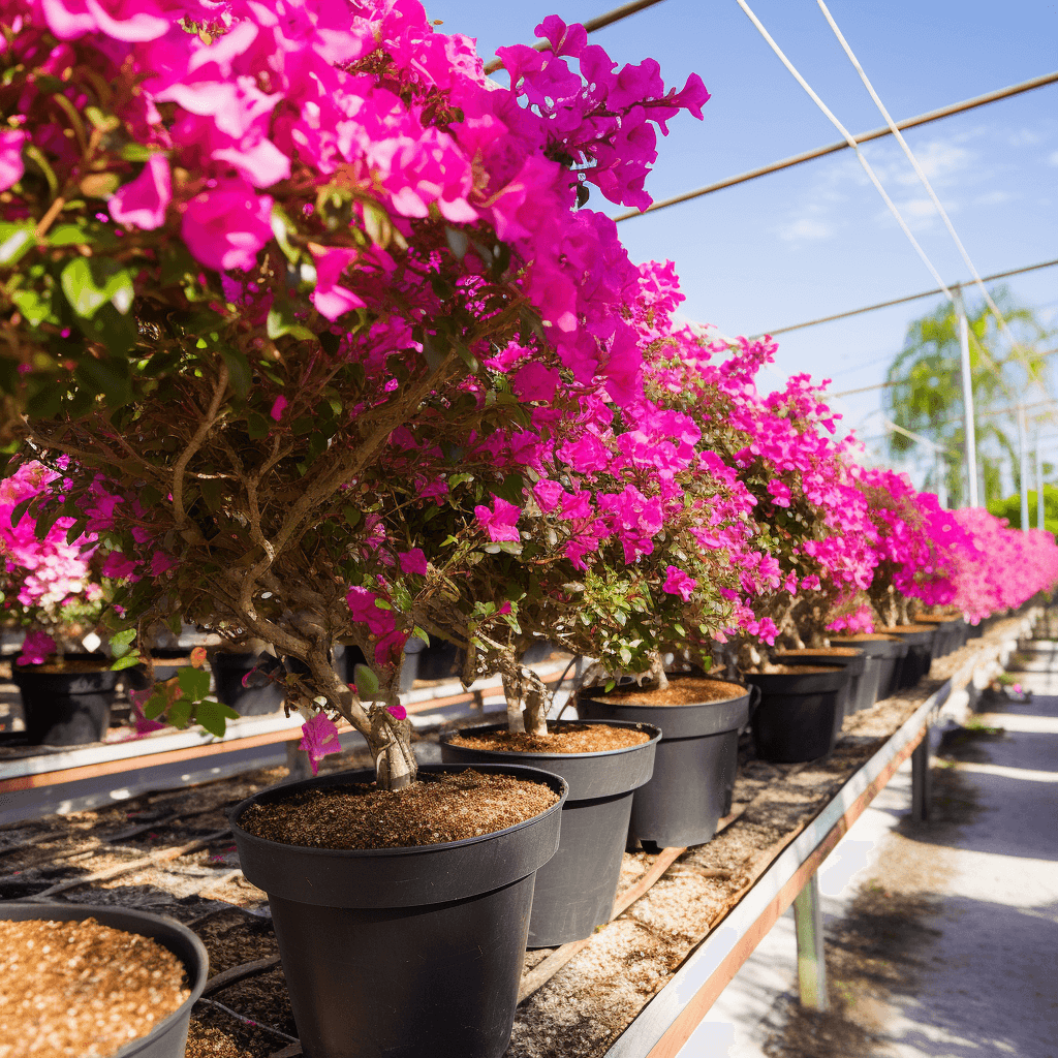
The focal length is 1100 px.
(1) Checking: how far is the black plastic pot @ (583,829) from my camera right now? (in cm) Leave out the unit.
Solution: 136.5
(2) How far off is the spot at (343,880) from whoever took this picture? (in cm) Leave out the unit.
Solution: 104.8
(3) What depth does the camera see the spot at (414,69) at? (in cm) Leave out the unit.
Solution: 87.5
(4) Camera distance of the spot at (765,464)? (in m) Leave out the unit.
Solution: 1.899
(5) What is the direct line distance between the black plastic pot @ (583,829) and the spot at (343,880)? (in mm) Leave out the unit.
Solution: 401
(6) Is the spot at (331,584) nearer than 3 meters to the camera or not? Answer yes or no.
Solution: Yes
